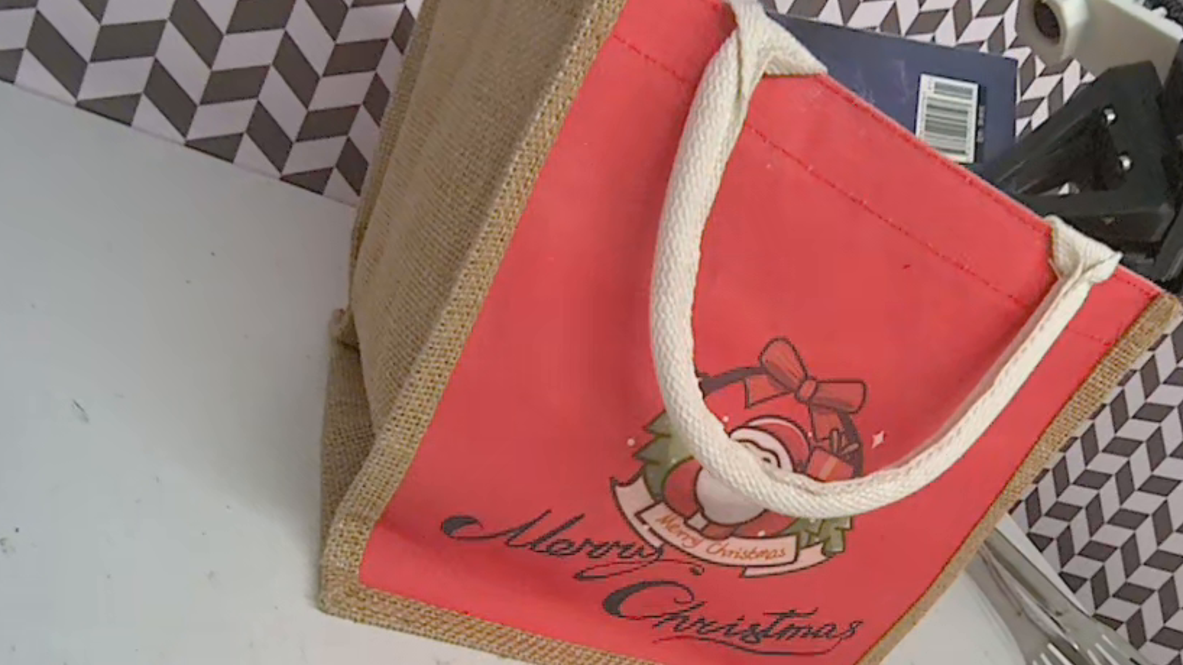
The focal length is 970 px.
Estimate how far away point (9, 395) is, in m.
0.359
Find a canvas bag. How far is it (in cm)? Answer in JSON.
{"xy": [647, 224], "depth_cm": 30.9}
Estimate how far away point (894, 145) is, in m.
0.313
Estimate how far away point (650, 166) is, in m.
0.301
